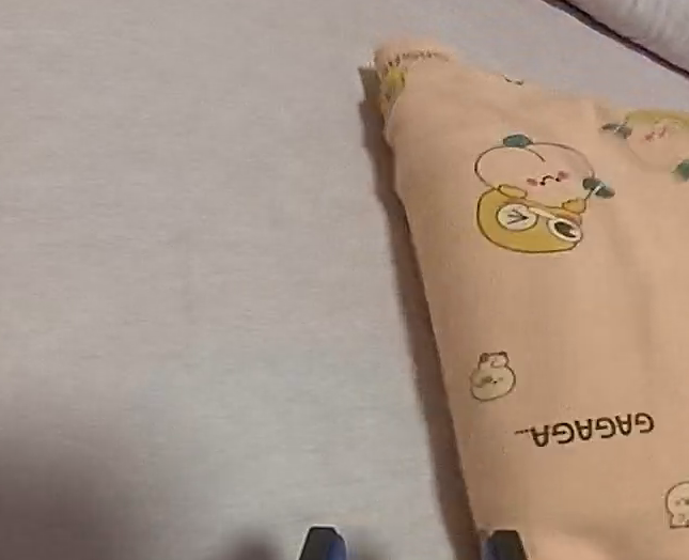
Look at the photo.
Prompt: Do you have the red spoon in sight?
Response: no

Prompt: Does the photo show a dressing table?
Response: no

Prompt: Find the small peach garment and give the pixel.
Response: (626, 369)

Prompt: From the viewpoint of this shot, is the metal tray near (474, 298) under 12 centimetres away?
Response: no metal tray visible

